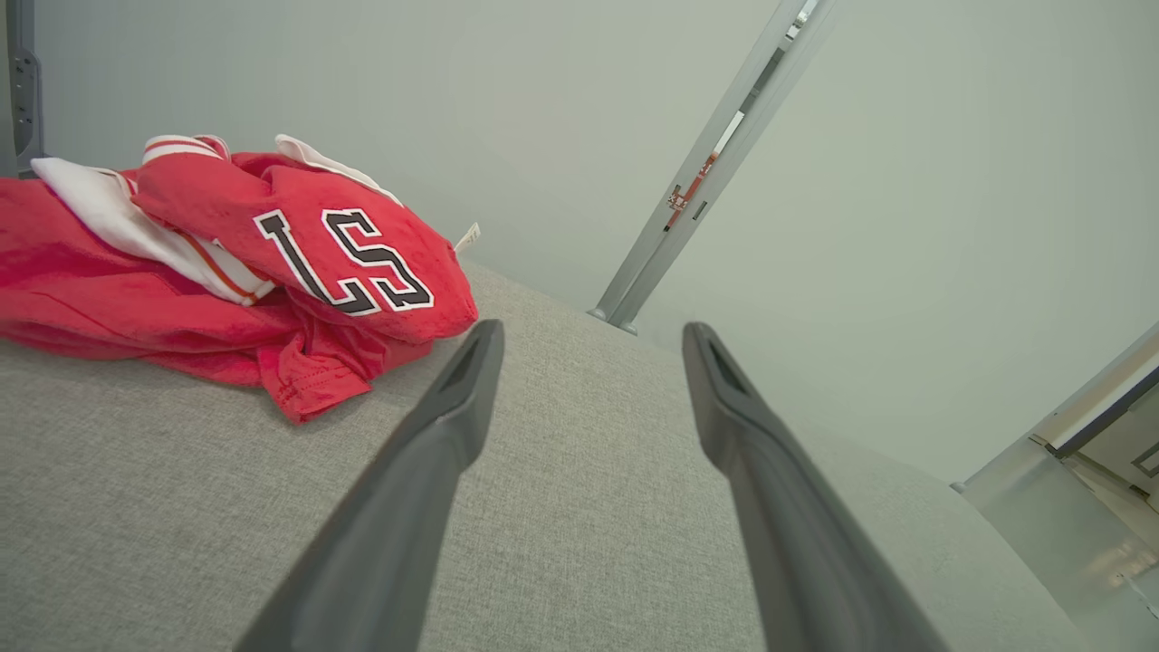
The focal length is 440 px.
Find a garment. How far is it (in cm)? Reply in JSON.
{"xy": [142, 273], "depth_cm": 21.6}
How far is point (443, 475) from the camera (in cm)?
7.2
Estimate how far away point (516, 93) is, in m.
0.642
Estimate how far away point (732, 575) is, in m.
0.277
